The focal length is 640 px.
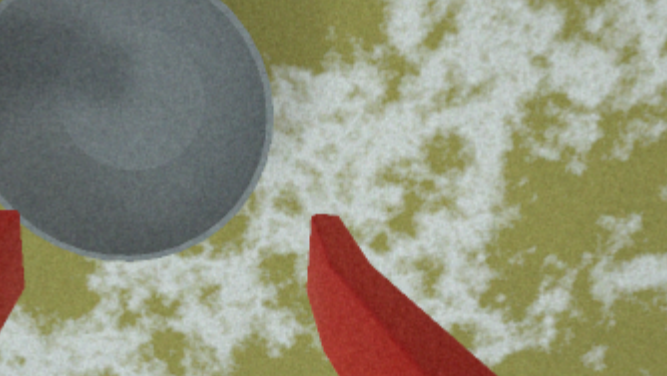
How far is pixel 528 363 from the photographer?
38.0cm

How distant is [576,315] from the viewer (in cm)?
37.2

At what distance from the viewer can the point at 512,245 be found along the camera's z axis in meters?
0.353

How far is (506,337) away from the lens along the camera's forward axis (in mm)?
372

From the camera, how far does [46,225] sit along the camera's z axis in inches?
10.88

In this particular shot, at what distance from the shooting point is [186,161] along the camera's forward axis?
305 millimetres

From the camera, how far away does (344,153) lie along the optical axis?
0.323 m

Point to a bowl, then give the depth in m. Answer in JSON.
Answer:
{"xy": [116, 109], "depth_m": 0.295}

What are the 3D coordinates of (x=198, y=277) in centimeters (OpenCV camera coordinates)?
(-7.2, 4.7, 33.6)

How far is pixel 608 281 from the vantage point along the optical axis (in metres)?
0.367
